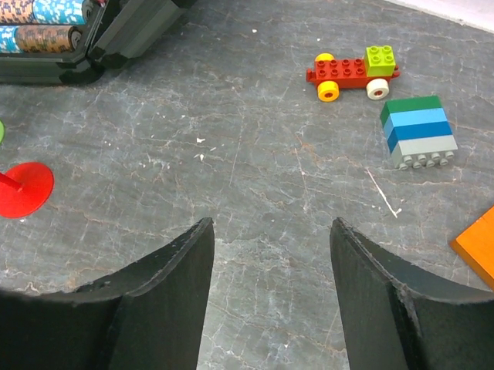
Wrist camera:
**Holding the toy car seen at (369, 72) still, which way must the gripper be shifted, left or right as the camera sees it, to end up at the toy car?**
right

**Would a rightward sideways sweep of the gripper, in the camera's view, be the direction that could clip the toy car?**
yes

